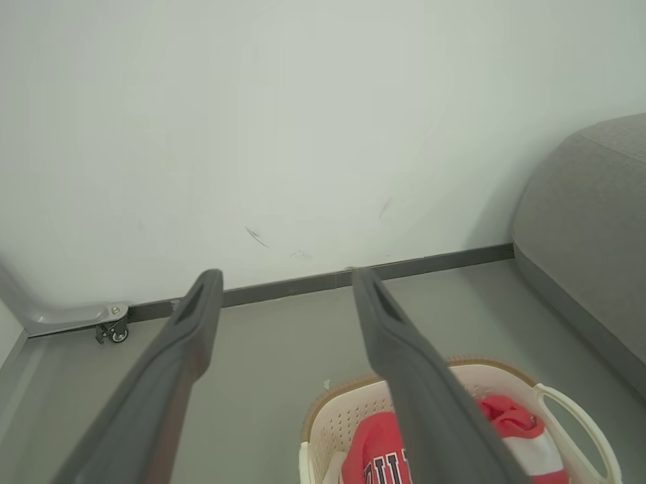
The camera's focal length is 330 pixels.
* **distance to pixel (217,398) minus distance to the basket at (349,413) (inches):** 5.3
* **depth at pixel (525,349) (inches):** 23.3
* **the basket at (349,413) / pixel (463,345) distance (inches):** 11.5
* **3D dist pixel (226,413) to pixel (410,284) (inches):** 17.4
* **deeper object, pixel (226,413) vs pixel (463,345):** pixel (463,345)
